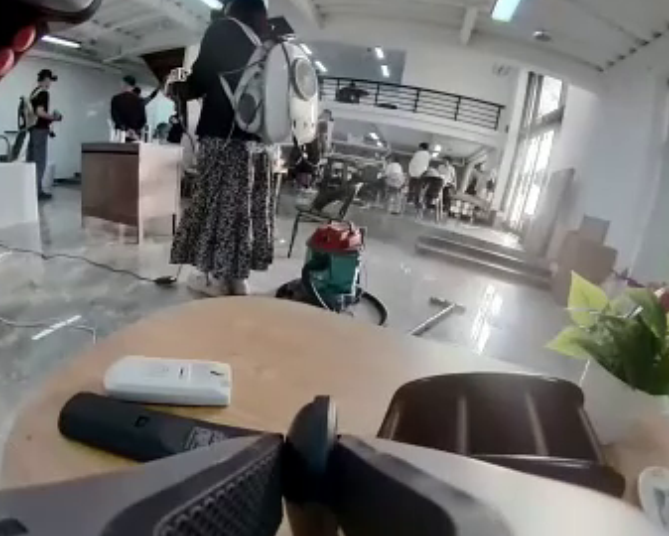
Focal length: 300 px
Depth reading at pixel (350, 338) (feet)?
1.5 ft
Distance from pixel (112, 193) to pixel (235, 209) (feet)?
4.8 ft
Estimate the distance between the camera and pixel (445, 282). Give it in feet.
8.5 ft
Next: depth of pixel (280, 376) minus depth of pixel (46, 429). Give it in feet.
0.5 ft
At what distance from the camera does pixel (112, 193) appear (feet)?
6.5 ft
